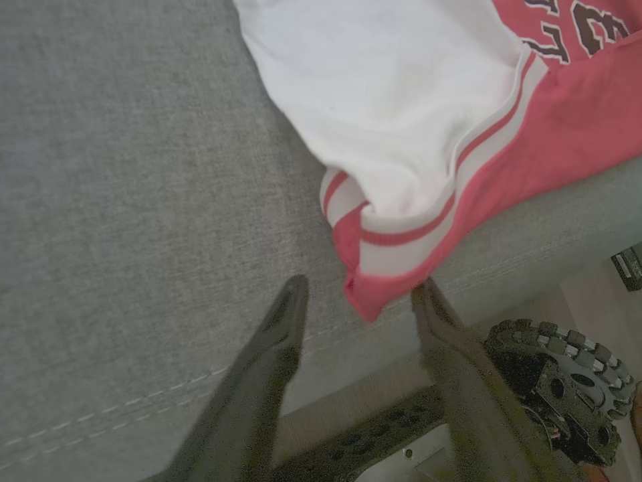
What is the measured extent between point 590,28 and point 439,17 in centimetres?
14.2

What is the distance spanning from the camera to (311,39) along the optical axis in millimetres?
125

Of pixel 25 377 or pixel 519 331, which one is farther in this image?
pixel 519 331

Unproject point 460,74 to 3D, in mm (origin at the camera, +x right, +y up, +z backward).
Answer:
(58, 70, -132)

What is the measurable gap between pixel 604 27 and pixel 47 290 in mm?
332

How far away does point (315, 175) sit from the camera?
4.89 inches

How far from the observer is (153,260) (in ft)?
0.341

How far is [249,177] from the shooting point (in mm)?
116

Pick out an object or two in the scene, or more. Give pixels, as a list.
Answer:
- garment (398, 221)

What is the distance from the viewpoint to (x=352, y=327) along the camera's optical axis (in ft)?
0.418

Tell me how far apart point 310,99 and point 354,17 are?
0.044 meters

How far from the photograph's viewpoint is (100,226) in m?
0.100

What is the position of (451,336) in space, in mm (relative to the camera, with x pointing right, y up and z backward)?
(33, -24, -78)

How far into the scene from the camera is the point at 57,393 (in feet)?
0.303

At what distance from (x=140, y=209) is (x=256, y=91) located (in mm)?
56

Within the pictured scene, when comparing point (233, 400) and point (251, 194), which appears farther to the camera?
point (251, 194)

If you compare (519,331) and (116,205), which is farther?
(519,331)

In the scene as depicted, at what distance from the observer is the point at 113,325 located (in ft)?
0.324
